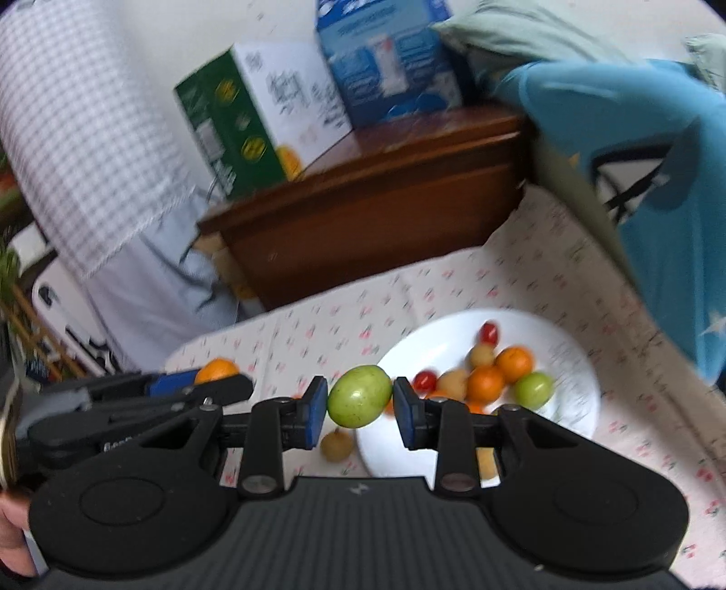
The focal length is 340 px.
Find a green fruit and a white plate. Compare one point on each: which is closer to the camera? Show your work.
Green fruit: pixel (360, 396), depth ≈ 13.8 cm
White plate: pixel (567, 409), depth ≈ 21.8 cm
Comparison: 13.8 < 21.8
Closer to the camera: green fruit
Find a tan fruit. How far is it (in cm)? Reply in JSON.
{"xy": [337, 446], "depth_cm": 26.6}
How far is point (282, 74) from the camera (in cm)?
40.3
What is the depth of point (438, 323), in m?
0.341
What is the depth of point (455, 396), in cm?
26.0
